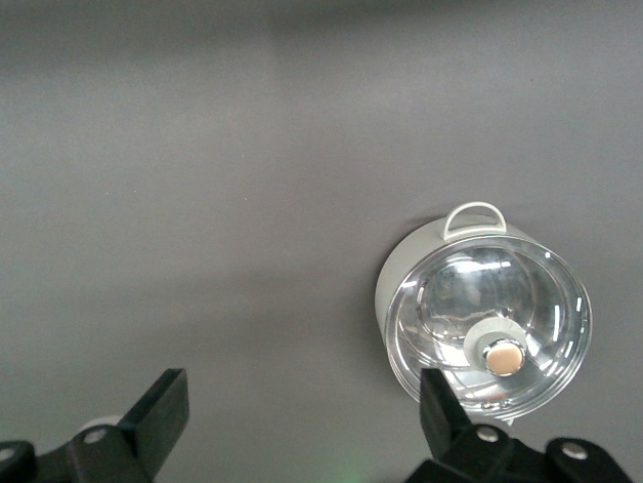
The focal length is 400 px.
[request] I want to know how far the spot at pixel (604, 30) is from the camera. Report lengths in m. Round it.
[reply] 0.50 metres.
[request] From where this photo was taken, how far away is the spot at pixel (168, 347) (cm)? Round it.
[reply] 63 centimetres.
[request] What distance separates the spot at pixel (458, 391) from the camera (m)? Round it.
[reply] 0.52 metres.
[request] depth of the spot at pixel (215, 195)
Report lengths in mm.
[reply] 573 millimetres.
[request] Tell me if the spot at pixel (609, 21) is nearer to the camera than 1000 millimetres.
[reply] Yes.
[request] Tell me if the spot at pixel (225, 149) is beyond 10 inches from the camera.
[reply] Yes.
